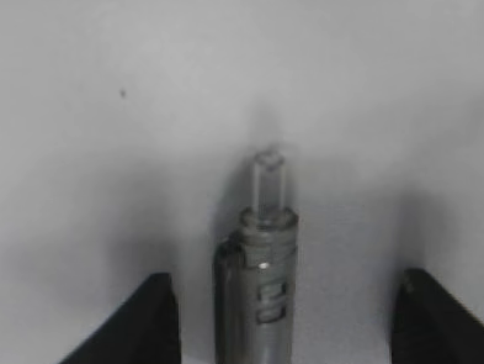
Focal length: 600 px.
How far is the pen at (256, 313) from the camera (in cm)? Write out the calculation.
Physical span ≈ 1.5 cm
Endpoints: (214, 312), (292, 315)
Span in the image = √((292 − 214)² + (315 − 312)²) = 78 px
Distance from the camera = focal length × physical span ÷ span in the image = 600 × 1.5 ÷ 78 = 11.5 cm
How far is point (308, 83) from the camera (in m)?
0.11
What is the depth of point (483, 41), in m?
0.10
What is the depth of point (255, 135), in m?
0.11
